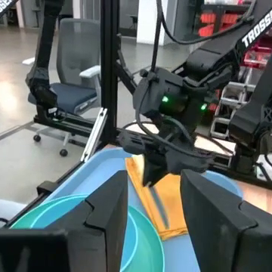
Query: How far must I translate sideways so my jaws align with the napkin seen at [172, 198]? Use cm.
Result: Something like 7.8cm to the right.
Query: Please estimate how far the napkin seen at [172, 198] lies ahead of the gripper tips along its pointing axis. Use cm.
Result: Something like 33.0cm.
